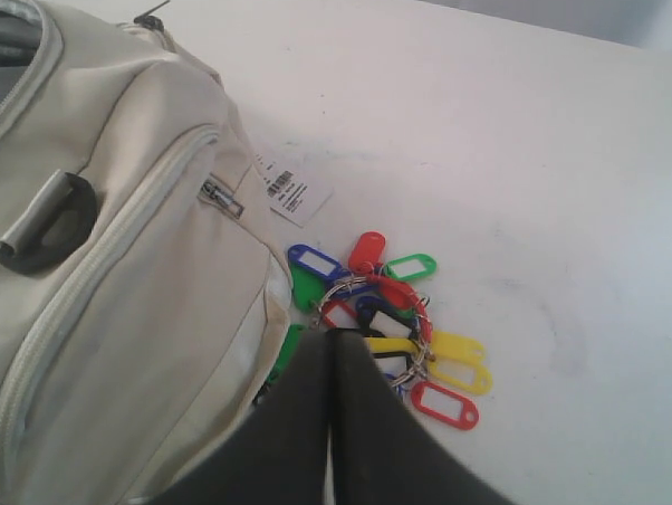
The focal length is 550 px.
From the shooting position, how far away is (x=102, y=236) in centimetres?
23.3

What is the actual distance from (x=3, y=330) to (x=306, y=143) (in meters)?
0.338

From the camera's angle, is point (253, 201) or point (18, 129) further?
point (253, 201)

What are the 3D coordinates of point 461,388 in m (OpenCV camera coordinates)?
(0.089, 0.096, 0.397)

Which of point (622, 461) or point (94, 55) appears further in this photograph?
point (622, 461)

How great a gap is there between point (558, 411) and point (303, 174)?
274mm

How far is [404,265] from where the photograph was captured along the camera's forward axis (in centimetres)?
44.0

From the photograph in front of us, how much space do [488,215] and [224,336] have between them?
255 mm

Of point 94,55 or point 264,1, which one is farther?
point 264,1

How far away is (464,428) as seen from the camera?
0.383 m

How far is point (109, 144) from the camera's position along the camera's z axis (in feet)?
0.855

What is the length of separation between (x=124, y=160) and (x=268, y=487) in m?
0.219

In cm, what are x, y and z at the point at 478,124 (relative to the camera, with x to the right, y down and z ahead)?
(13.9, -12.5, 53.6)

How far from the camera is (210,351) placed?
0.346 metres

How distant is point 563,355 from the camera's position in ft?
1.367

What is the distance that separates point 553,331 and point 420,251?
11.7 cm

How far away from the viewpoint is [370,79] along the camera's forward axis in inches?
22.02

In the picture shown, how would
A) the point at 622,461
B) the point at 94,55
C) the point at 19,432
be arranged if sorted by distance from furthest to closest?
the point at 622,461 > the point at 94,55 > the point at 19,432

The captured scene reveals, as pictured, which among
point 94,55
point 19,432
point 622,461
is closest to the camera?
point 19,432

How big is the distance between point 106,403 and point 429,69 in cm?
44.4

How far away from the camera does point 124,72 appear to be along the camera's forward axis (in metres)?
0.266

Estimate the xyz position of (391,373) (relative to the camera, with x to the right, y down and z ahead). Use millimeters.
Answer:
(39, 86, 396)

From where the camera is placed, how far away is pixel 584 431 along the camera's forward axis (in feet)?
1.274
